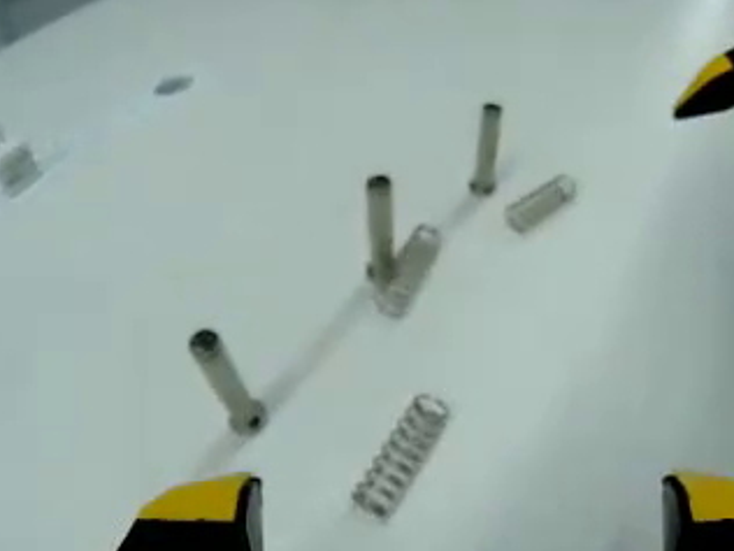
Measured from the camera, the farther of the point at (628, 40) and the point at (47, 421) is the point at (628, 40).
From where the picture was taken, the point at (68, 1) is about 28.6 inches away.
The picture puts the point at (284, 301) at a depth of 9.6 inches.
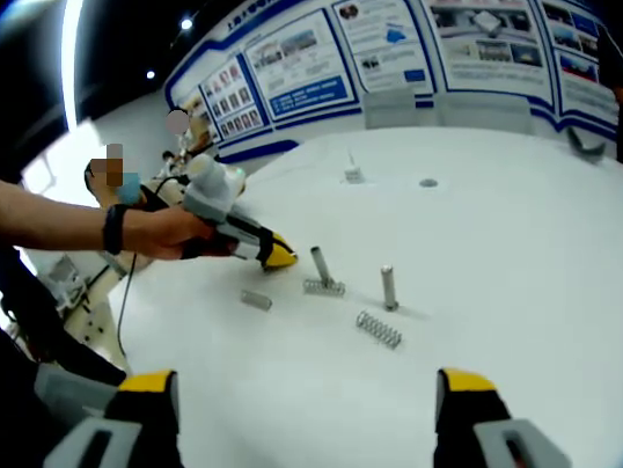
Measured from the camera, the farther of the point at (277, 308) and the point at (232, 364) is the point at (277, 308).
From where the picture was taken, the point at (151, 352) is about 11.4 inches away.
The picture puts the point at (268, 294) at a depth of 12.9 inches.
